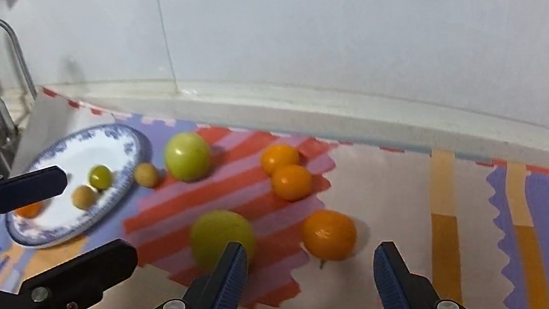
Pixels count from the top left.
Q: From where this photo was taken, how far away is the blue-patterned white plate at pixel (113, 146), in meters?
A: Around 0.342 meters.
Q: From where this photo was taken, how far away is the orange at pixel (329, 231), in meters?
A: Around 0.211 meters.
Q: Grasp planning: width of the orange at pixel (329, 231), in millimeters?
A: Around 39 millimeters.
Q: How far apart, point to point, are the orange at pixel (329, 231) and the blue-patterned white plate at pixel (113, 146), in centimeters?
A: Around 31.0 centimeters.
